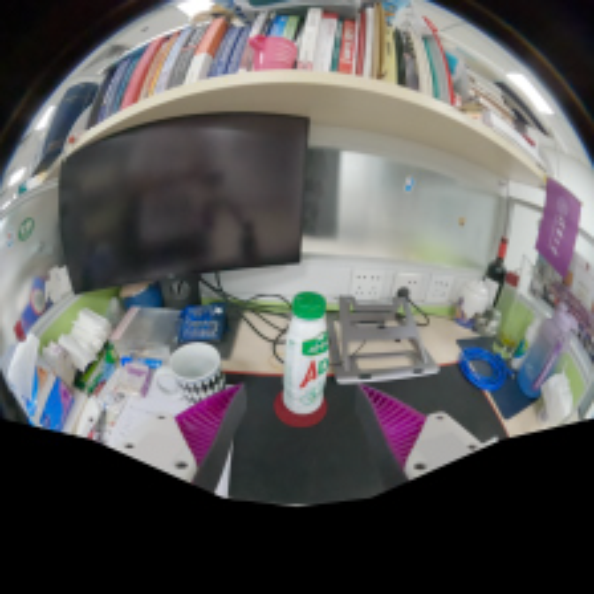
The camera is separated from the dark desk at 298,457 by 27.1 centimetres.
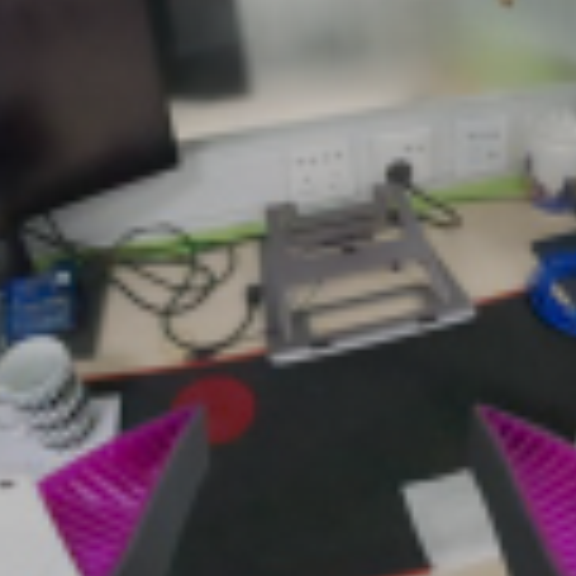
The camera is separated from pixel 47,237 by 70.3 centimetres.
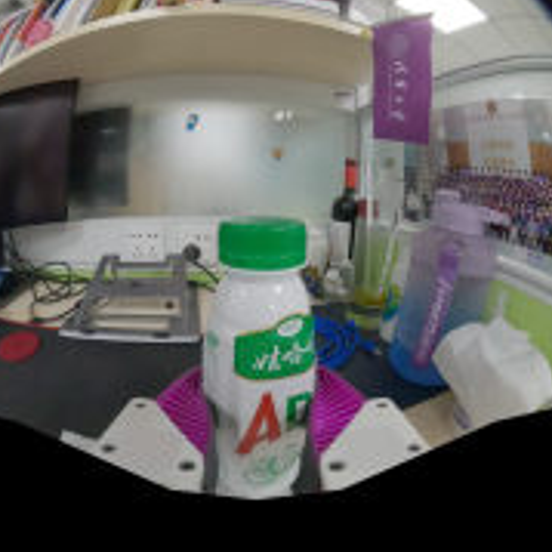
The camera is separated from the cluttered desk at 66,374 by 23.8 centimetres.
